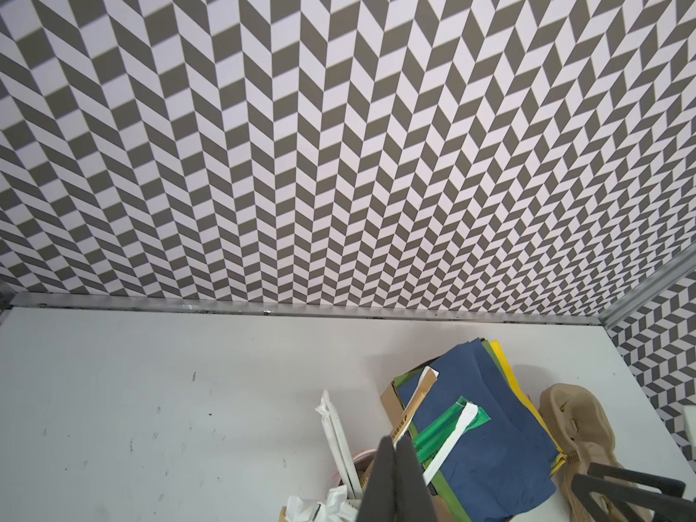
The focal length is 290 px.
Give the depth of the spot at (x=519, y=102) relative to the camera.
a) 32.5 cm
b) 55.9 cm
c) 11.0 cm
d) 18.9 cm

a

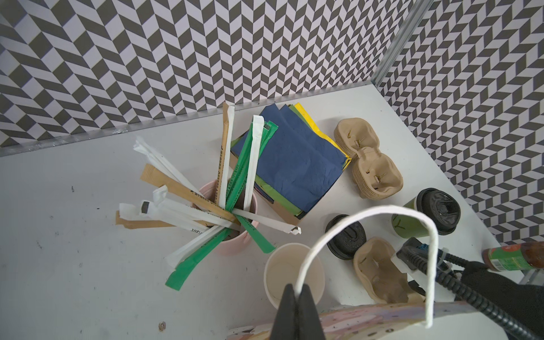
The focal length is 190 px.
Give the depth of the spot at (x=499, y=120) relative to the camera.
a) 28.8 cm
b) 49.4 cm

b

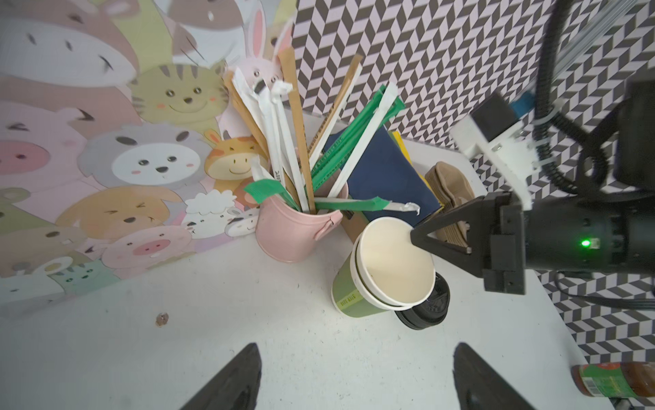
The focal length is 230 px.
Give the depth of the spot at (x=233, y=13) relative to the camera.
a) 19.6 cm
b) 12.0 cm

b

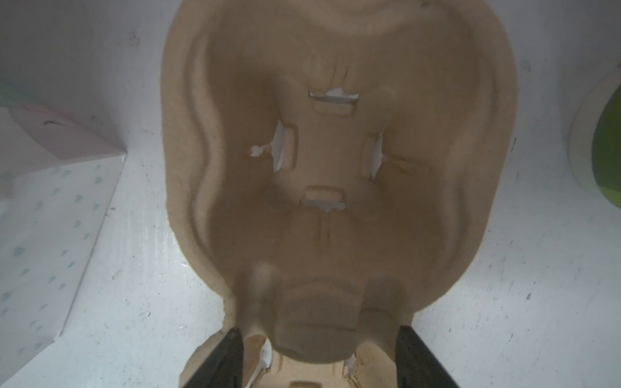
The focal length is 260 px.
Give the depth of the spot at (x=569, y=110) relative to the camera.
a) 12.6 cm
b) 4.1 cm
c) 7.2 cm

a

